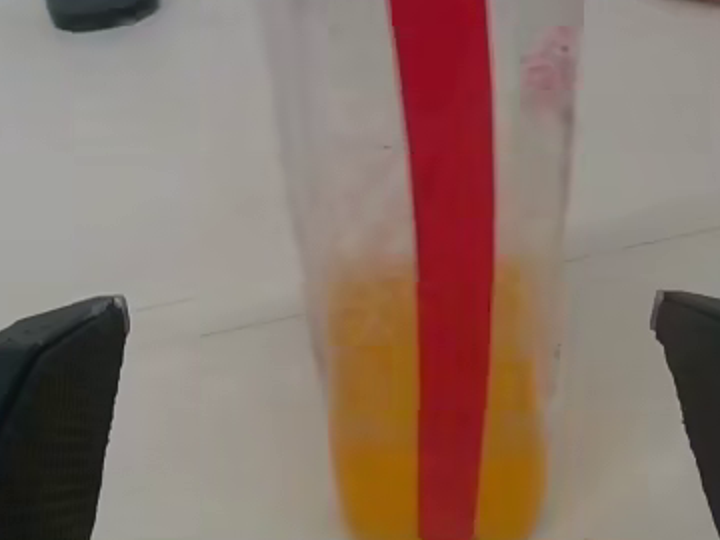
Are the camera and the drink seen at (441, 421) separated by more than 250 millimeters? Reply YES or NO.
NO

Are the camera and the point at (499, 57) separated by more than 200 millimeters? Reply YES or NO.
NO

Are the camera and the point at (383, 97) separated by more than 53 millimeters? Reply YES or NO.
YES

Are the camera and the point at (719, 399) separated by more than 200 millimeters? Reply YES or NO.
NO

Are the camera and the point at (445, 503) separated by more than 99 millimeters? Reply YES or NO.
YES

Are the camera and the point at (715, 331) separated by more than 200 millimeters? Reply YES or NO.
NO

